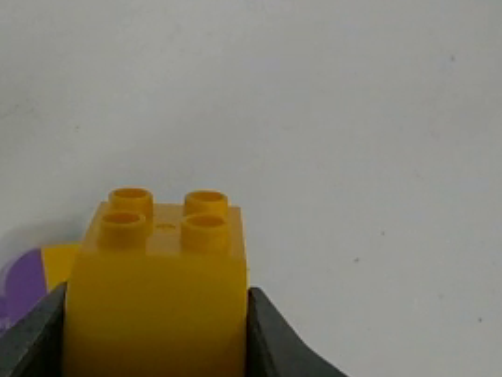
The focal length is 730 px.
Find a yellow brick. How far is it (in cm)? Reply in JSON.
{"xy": [155, 284], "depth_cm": 12.8}
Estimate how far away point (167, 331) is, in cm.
12.4
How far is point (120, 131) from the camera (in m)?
0.39
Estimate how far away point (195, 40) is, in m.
0.42
